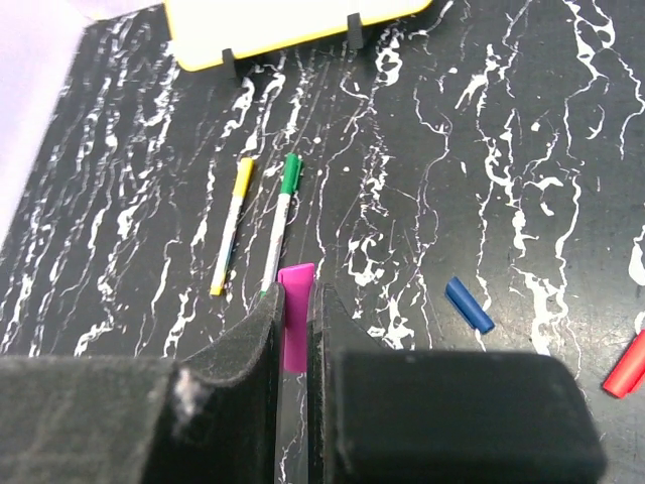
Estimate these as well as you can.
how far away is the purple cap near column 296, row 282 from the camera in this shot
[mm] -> 144 millimetres.
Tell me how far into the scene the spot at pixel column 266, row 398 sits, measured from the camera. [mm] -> 82 millimetres.
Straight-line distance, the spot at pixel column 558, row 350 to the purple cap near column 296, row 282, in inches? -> 7.9 inches.
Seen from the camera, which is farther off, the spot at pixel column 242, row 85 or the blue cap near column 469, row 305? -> The spot at pixel column 242, row 85.
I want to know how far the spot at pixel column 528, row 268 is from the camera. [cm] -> 27.3 centimetres.
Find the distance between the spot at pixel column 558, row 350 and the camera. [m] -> 0.252 metres.
